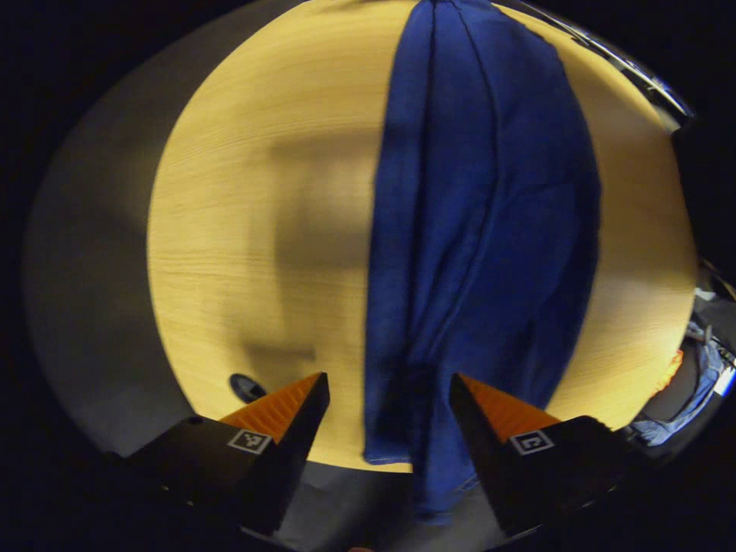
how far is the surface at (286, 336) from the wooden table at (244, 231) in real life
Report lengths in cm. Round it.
11 centimeters
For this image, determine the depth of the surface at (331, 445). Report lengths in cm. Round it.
24 centimeters
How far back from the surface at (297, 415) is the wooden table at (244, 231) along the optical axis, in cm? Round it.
10 centimeters
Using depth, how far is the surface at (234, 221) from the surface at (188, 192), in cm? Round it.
9 centimeters
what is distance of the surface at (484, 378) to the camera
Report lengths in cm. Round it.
17 centimeters
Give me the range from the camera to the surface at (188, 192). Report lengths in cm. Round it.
20 centimeters
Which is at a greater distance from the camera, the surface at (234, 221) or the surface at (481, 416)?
the surface at (234, 221)
